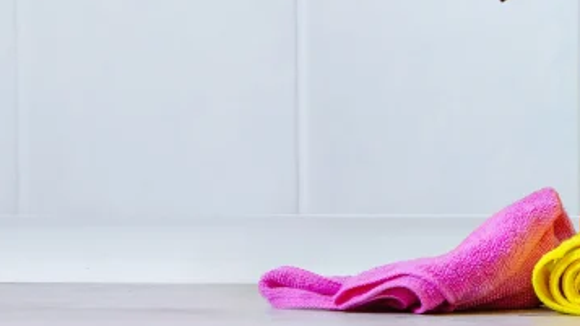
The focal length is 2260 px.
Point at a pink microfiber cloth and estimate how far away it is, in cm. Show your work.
Position in the image: (444, 274)
Edge pixels: (270, 304), (571, 237)
Apparent size = √((571 - 270)² + (304 - 237)²) = 308 px
Actual size ≈ 19.4 cm
Depth = focal length × actual size / apparent size = 2260 × 19.4 / 308 = 142.4 cm
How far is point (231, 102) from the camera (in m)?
1.74
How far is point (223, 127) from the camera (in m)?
1.74
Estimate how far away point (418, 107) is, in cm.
174.0
